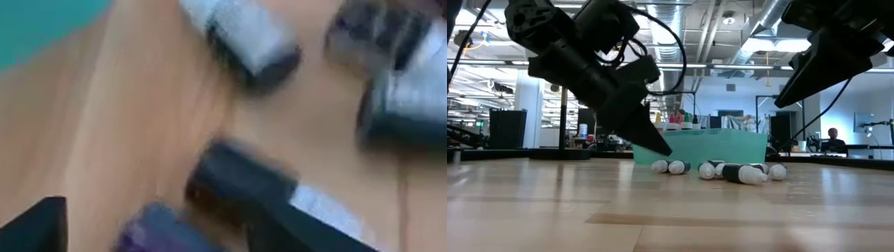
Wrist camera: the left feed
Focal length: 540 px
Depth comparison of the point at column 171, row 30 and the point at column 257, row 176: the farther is the point at column 171, row 30.
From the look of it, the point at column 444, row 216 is 15.1 cm from the camera.
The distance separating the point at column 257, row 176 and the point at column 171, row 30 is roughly 6.5 cm.
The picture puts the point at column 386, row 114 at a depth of 14.5 cm.
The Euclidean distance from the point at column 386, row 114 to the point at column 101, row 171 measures 7.5 cm.
